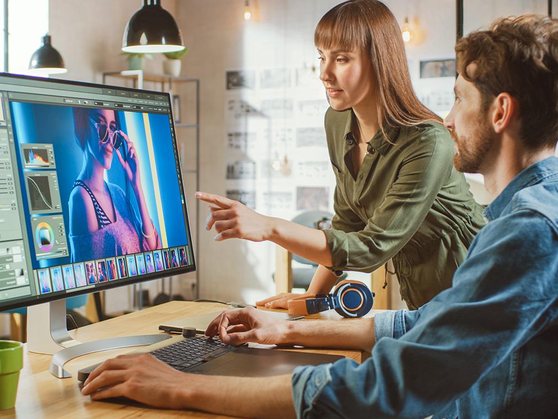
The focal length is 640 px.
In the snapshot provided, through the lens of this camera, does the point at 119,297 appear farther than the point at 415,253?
Yes

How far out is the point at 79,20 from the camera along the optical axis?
4896 millimetres

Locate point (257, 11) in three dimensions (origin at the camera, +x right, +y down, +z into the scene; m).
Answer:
(-0.18, -1.70, 5.53)

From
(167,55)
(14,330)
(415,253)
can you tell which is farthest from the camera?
(167,55)

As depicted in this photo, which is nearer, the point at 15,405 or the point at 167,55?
the point at 15,405

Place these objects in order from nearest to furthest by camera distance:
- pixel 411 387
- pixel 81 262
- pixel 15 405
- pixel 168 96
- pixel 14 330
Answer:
pixel 411 387 → pixel 15 405 → pixel 81 262 → pixel 168 96 → pixel 14 330

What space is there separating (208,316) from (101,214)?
1.32ft

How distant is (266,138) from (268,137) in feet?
0.09

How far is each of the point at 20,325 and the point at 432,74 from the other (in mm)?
3360

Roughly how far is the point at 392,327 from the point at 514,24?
1.91 ft

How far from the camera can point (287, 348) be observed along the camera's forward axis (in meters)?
1.25

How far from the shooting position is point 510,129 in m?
0.98

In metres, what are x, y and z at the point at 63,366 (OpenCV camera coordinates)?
(-0.37, 0.27, 1.10)

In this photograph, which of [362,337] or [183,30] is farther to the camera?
[183,30]

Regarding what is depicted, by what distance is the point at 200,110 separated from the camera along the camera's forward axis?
5.78 meters

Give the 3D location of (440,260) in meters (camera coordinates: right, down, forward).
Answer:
(0.42, 0.13, 1.67)

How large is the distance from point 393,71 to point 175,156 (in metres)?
0.64

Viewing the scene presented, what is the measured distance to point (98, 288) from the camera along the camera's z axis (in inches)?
46.2

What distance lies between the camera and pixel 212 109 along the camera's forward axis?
18.8 ft

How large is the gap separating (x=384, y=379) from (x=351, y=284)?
2.39 ft

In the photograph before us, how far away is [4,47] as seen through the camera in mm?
4499

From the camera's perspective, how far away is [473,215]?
1.74 metres

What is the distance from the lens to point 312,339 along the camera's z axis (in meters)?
1.25
